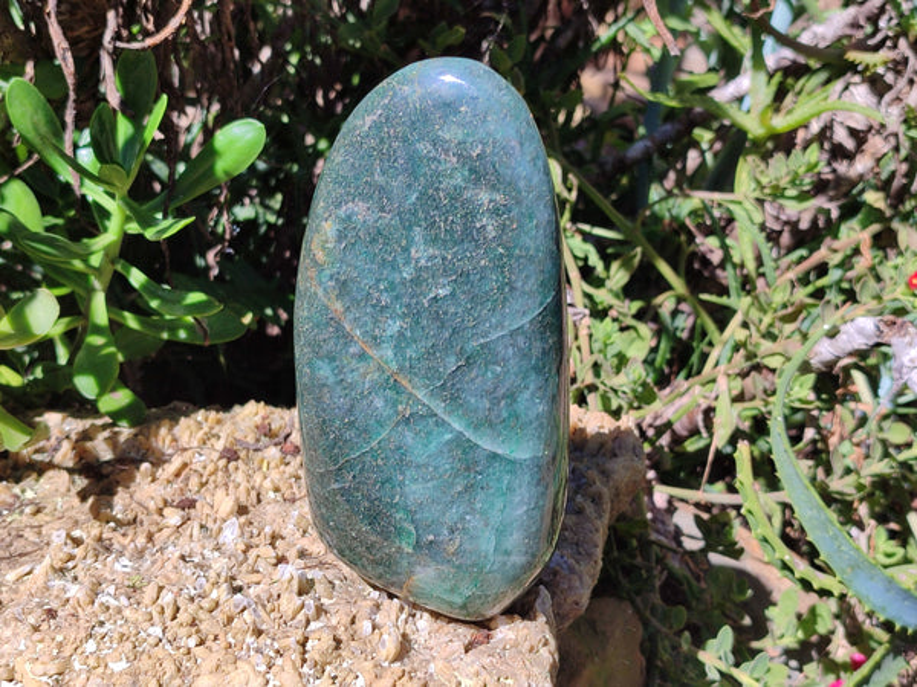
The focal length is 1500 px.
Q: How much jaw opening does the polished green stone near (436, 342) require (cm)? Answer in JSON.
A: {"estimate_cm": 7.3}
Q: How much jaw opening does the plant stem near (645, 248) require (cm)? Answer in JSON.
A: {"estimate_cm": 0.4}
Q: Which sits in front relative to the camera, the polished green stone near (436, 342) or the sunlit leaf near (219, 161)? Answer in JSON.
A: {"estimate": "polished green stone"}
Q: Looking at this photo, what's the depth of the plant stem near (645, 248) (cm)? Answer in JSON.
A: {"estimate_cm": 61.7}
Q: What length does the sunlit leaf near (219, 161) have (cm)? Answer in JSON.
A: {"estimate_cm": 4.3}
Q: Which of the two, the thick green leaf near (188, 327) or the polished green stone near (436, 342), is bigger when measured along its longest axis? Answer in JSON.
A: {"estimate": "polished green stone"}
